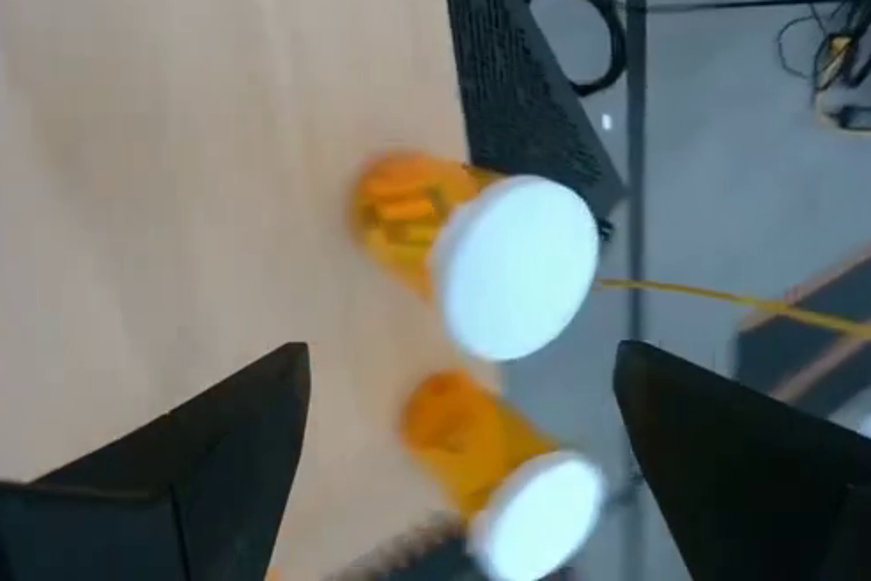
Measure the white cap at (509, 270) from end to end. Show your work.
Actual span: about 4.4 cm
Endpoints: (460, 345), (565, 187)
Span in the image = sqrt((565 - 460)^2 + (345 - 187)^2) = 190 px
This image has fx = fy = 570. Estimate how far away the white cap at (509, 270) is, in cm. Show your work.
Depth = focal length * actual span / span in the image = 570 * 4.4 / 190 = 13.2 cm
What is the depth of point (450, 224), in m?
0.129
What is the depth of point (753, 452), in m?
0.070
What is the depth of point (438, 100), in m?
0.179
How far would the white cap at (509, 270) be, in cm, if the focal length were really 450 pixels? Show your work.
Depth = focal length * actual span / span in the image = 450 * 4.4 / 190 = 10.4 cm
